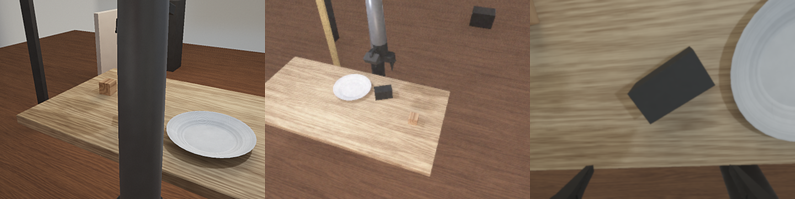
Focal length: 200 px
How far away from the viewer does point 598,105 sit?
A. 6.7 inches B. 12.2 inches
B
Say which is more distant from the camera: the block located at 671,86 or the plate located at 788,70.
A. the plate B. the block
A
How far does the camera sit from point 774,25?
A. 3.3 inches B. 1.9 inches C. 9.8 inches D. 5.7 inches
C
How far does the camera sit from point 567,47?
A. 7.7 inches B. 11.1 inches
B
